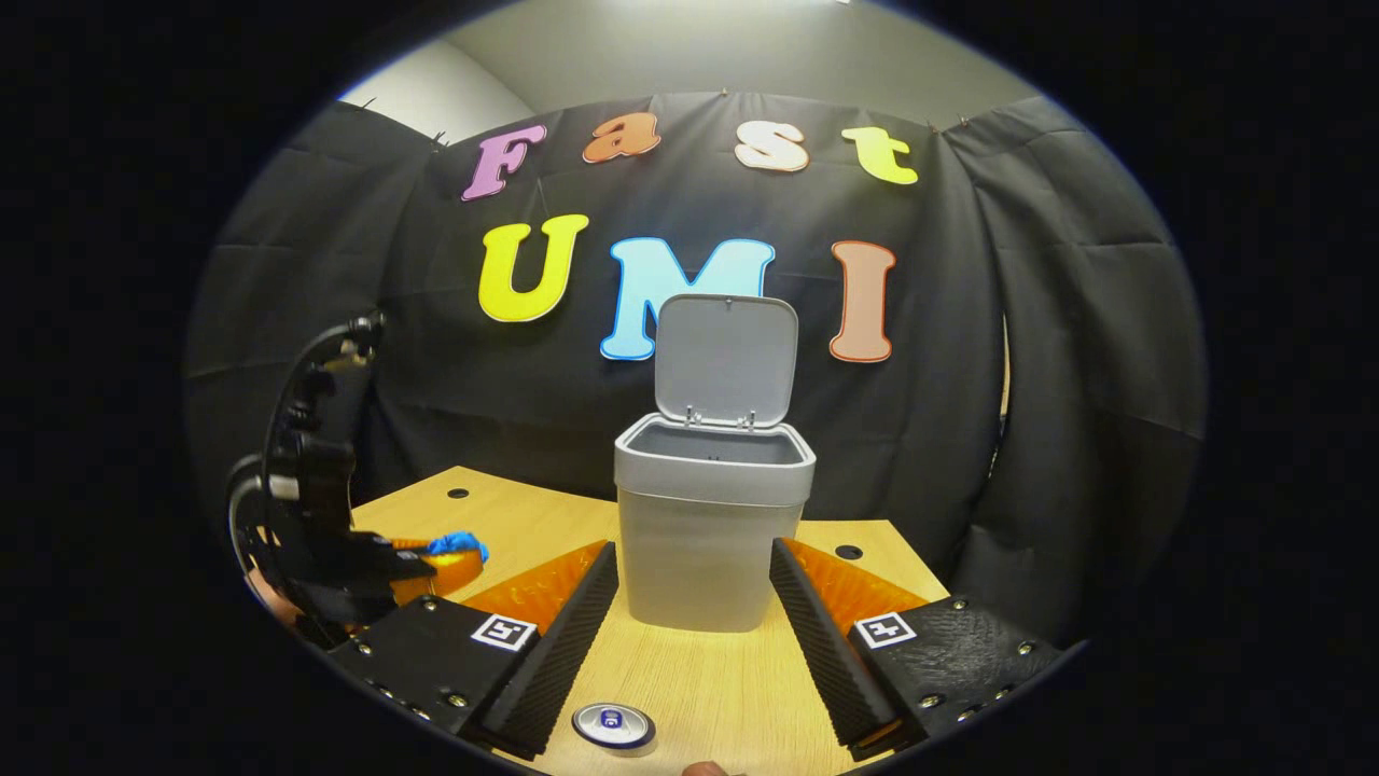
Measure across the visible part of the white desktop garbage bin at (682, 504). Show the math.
True span: about 19.2 cm
Edges: (615, 462), (815, 462)
Apparent span = 815 - 615 = 200 px
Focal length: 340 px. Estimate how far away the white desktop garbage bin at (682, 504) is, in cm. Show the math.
Distance = focal length * true span / apparent span = 340 * 19.2 / 200 = 32.6 cm
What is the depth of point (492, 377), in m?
0.74
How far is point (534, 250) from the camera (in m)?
0.69
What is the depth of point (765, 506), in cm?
30.3
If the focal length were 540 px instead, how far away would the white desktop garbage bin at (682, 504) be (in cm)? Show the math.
Distance = focal length * true span / apparent span = 540 * 19.2 / 200 = 51.8 cm
